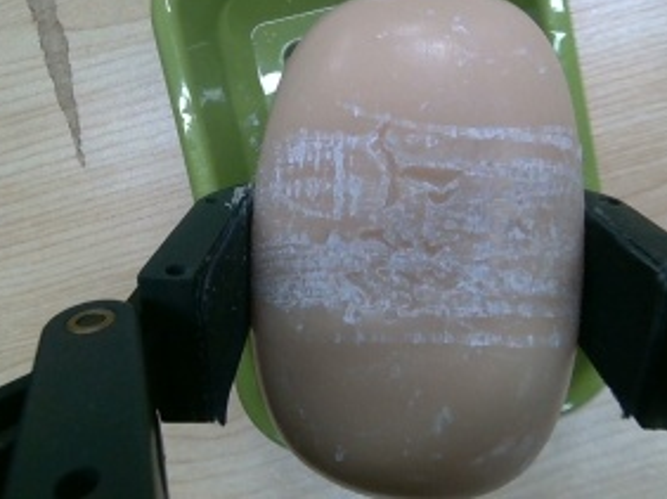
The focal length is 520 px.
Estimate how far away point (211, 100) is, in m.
0.12
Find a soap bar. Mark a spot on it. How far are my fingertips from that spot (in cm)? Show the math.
Where the fingertips would meet: pixel (398, 224), depth ≈ 11.2 cm
Soap bar: pixel (417, 232), depth ≈ 6.6 cm
Ahead = object depth - fingertip depth = 6.6 - 11.2 = -4.6 cm
Right of the fingertips ≈ -0.2 cm
Down from the fingertips ≈ 0.0 cm
Total distance = sqrt(ahead^2 + right^2 + down^2) = sqrt((-4.6)^2 + (-0.2)^2 + 0.0^2) = 4.6 cm
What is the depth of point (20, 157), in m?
0.16
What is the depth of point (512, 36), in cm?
6.8
